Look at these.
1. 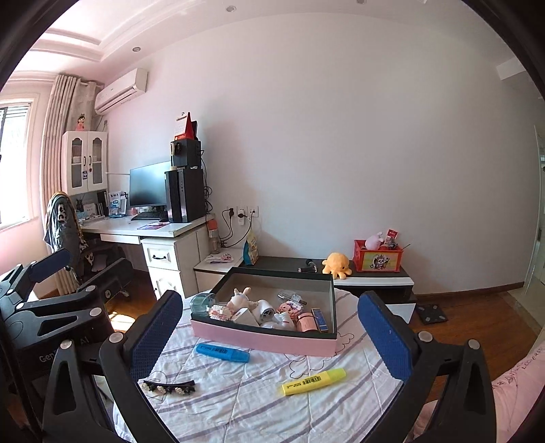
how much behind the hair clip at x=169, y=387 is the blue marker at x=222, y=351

0.09 meters.

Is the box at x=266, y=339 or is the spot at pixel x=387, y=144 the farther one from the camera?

The spot at pixel x=387, y=144.

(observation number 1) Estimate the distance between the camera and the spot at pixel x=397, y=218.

1.38 meters.

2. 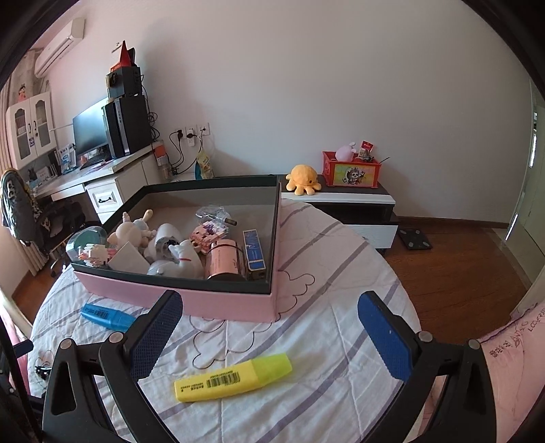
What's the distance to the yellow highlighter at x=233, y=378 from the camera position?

0.14 meters.

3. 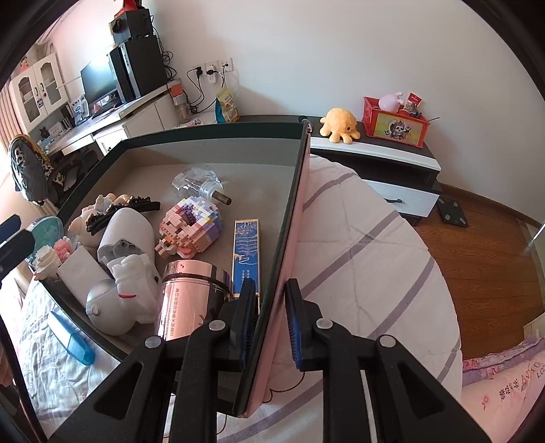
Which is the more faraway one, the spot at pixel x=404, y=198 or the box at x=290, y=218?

The spot at pixel x=404, y=198.

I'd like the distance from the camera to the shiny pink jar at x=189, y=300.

0.11 meters.

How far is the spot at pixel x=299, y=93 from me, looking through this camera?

0.98 meters.

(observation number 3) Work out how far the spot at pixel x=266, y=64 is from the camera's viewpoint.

0.87 meters.

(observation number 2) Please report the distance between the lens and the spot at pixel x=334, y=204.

1.06 meters.

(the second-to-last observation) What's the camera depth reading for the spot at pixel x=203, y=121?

1.19 meters.

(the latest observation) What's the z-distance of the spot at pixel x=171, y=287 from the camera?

0.11 meters.

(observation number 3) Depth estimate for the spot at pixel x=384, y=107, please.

0.78 meters.

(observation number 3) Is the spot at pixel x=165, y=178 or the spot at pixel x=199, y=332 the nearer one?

The spot at pixel x=199, y=332.

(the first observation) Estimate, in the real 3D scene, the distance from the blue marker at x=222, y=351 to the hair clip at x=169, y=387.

0.12 meters.

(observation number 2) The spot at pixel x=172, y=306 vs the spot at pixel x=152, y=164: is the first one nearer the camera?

Yep.

